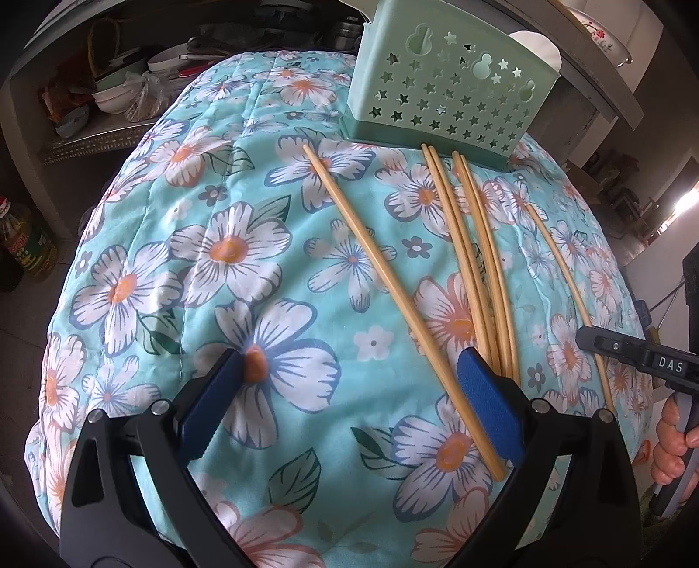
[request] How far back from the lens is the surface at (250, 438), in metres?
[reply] 0.085
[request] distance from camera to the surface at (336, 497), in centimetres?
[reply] 7.8
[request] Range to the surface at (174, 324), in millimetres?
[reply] 98
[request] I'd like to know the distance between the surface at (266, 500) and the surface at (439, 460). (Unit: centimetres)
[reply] 7.6
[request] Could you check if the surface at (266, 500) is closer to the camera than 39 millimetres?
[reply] no
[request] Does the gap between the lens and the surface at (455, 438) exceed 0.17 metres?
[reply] no
